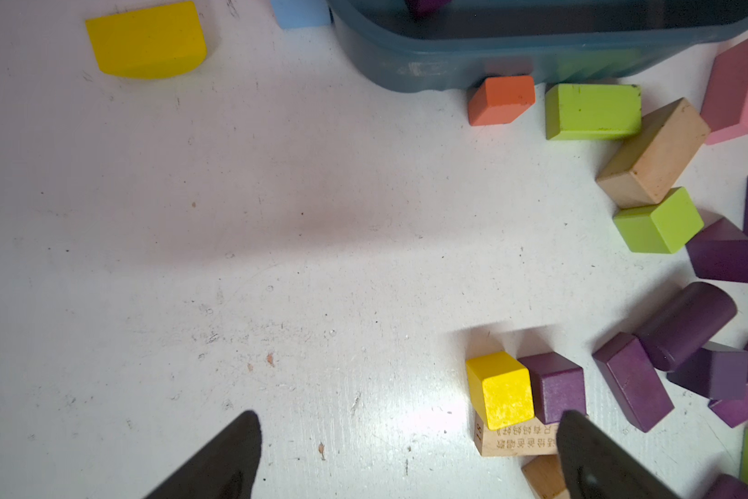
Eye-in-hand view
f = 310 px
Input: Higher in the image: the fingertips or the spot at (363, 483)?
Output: the fingertips
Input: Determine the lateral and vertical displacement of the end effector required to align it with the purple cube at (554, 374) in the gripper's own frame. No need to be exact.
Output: right: 3 inches, down: 2 inches
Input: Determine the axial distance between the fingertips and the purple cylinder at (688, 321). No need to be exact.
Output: 4 inches
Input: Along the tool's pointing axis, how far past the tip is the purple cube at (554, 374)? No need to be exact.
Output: 3 inches
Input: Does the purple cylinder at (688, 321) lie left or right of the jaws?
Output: right
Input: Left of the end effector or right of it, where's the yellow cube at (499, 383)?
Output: right
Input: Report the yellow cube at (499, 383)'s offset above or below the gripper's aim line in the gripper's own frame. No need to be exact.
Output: down: 2 inches
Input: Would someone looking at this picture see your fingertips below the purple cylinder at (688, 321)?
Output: yes
